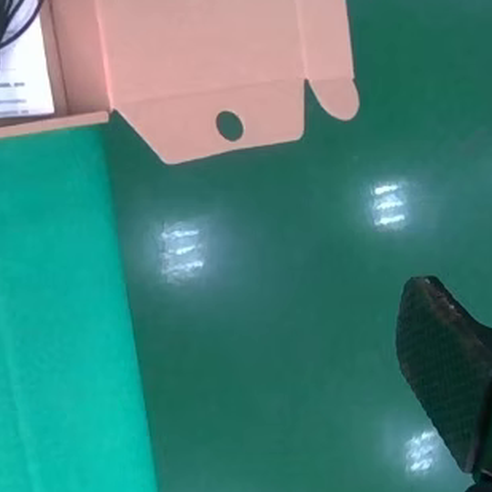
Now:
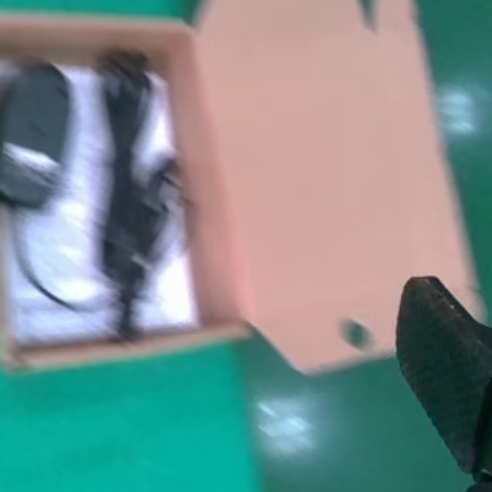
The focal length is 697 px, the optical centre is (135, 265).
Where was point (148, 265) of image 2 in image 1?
[1, 48]
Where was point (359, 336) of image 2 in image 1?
[235, 129]
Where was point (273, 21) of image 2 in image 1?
out of view
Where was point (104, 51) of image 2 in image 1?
out of view
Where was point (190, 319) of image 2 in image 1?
[46, 105]
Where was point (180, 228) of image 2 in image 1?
[38, 2]
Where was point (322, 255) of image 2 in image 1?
[197, 40]
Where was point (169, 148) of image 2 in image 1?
out of view
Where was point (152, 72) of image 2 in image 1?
out of view
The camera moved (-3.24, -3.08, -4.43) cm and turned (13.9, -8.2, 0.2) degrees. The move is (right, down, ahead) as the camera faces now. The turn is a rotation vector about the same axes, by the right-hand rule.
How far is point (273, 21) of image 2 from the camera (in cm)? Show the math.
In image 1: out of view, so can't triangulate
Depth by eye: about 57.1 cm
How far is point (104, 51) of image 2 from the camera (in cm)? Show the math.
In image 1: out of view, so can't triangulate
Depth by eye: about 54.9 cm
